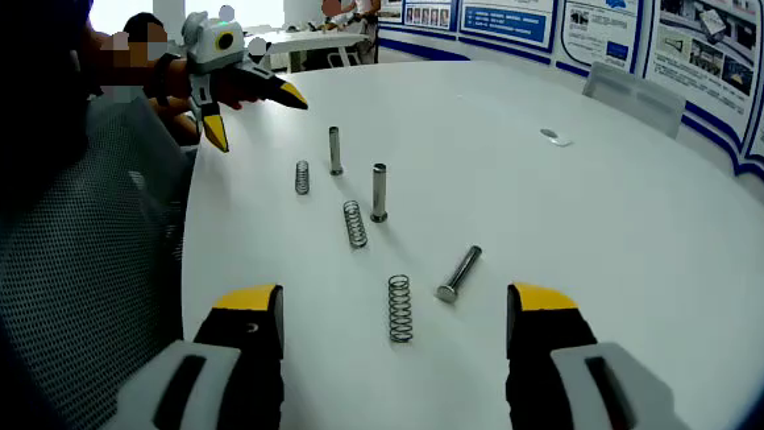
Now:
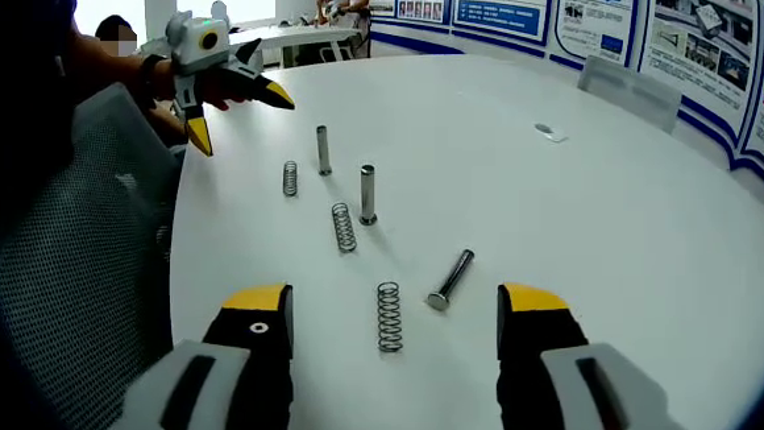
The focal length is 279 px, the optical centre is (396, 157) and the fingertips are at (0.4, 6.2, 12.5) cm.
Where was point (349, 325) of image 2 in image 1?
[360, 316]
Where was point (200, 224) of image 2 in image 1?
[213, 222]
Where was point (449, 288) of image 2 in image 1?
[458, 281]
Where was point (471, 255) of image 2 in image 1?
[479, 251]
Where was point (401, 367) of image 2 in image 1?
[409, 357]
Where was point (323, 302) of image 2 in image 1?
[332, 297]
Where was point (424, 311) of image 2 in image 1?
[434, 303]
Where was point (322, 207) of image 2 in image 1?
[333, 205]
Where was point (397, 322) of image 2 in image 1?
[407, 313]
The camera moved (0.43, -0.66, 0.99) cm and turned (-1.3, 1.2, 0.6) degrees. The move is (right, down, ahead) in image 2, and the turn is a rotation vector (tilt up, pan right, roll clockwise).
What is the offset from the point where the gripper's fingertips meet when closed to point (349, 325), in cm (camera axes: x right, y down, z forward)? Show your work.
Match in image 1: (360, 316)
Lens distortion: too large to triangulate
Depth by eye ≈ 16.4 cm
Right of the camera ≈ -3.2 cm
Down from the camera ≈ 11.5 cm
From the fingertips = (right, down, depth) - fingertips = (-3.2, 11.5, 16.4) - (0.4, 6.2, 12.5) = (-3.6, 5.3, 3.9) cm
Would closing now pinch that exact spot? no
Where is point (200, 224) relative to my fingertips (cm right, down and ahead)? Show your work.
Match in image 1: (213, 222)
Lens distortion: too large to triangulate
Depth by eye ≈ 22.7 cm
Right of the camera ≈ -19.9 cm
Down from the camera ≈ 6.9 cm
From the fingertips = (right, down, depth) - fingertips = (-19.9, 6.9, 22.7) - (0.4, 6.2, 12.5) = (-20.3, 0.7, 10.2) cm
Would closing now pinch that exact spot? no
